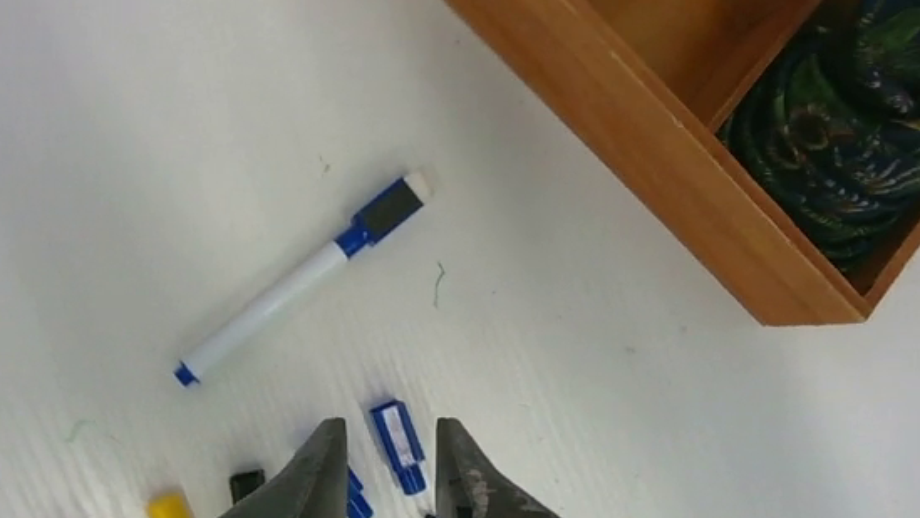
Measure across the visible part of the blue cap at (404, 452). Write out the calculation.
True span ≈ 3.5 cm
Opposite edges: (385, 402), (419, 492)
Span in pixels = √((419 − 385)² + (492 − 402)²) = 96 px
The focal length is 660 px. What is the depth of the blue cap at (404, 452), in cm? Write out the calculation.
Distance = focal length × true span / span in pixels = 660 × 3.5 / 96 = 24.1 cm
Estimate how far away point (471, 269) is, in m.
0.249
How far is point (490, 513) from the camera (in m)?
0.091
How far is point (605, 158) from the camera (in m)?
0.257
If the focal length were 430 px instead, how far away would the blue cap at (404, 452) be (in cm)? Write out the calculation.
Distance = focal length × true span / span in pixels = 430 × 3.5 / 96 = 15.7 cm
